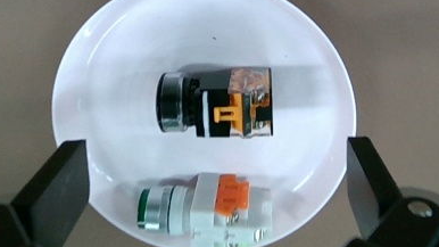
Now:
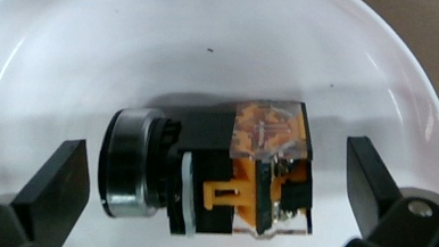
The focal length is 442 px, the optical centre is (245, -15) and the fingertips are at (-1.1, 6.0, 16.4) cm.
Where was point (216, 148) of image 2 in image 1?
[220, 88]
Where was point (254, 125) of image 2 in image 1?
[241, 79]
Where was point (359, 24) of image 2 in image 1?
[299, 21]
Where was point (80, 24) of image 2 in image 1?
[137, 25]
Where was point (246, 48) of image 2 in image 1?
[235, 36]
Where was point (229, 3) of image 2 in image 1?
[225, 11]
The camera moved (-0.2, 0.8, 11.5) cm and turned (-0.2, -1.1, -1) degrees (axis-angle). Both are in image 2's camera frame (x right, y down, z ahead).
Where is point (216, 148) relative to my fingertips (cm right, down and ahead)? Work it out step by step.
Same point in image 1: (220, 88)
Lens distortion: small
With the camera's turn undone = (220, 88) rotated by (0.2, 1.1, 1) degrees = (227, 86)
Disparity in y = 86 - 148 = -62 px
Pixels from centre = 86 - (-15) = 101 px
Depth = (focal length * move down - pixels from centre * move ahead) / disparity = (442 * 0.8 - 101 * 11.5) / (-62) = (353.6 - 1161.5) / (-62) = -807.9 / (-62) = 13.0 cm
Right of the camera = (x - centre x) * depth / focal length = (216 - 245) * 13.0 / 442 = -0.9 cm
Down from the camera = (y - centre y) * depth / focal length = (148 - (-15)) * 13.0 / 442 = 4.8 cm
From the fingertips = (right, down, depth) - fingertips = (-0.9, 4.8, 13.0) - (-1.1, 6.0, 16.4) = (0.2, -1.2, -3.4) cm
Would closing now pinch that exact spot? maybe
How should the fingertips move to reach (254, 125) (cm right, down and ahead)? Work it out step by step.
Same point in image 1: (241, 79)
Lens distortion: small
With the camera's turn undone = (241, 79) rotated by (0.2, 1.1, 1) degrees = (248, 77)
Disparity in y = 77 - 125 = -48 px
Pixels from centre = 77 - (-15) = 92 px
Depth = (focal length * move down - pixels from centre * move ahead) / disparity = (442 * 0.8 - 92 * 11.5) / (-48) = (353.6 - 1058) / (-48) = -704.4 / (-48) = 14.7 cm
Right of the camera = (x - centre x) * depth / focal length = (254 - 245) * 14.7 / 442 = 0.3 cm
Down from the camera = (y - centre y) * depth / focal length = (125 - (-15)) * 14.7 / 442 = 4.7 cm
From the fingertips = (right, down, depth) - fingertips = (0.3, 4.7, 14.7) - (-1.1, 6.0, 16.4) = (1.4, -1.3, -1.7) cm
Would closing now pinch that exact spot? maybe
